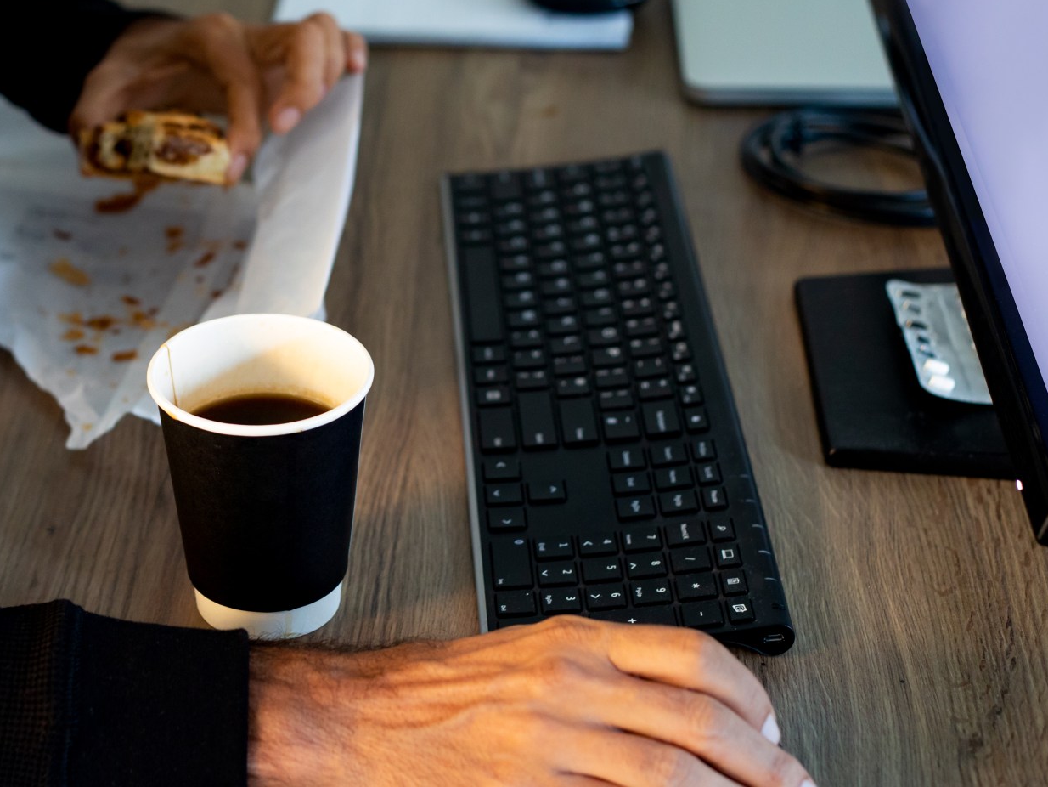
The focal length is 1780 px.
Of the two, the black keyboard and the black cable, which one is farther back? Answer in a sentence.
The black cable is further.
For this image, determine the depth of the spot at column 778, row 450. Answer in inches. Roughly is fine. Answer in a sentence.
I'd say 31 inches.
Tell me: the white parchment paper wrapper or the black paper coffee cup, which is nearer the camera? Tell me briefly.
The black paper coffee cup.
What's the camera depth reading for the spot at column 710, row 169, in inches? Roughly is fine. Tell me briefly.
Around 39 inches.
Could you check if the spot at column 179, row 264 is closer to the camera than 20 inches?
no
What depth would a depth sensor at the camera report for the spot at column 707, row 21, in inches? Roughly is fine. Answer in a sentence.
Its depth is about 43 inches.
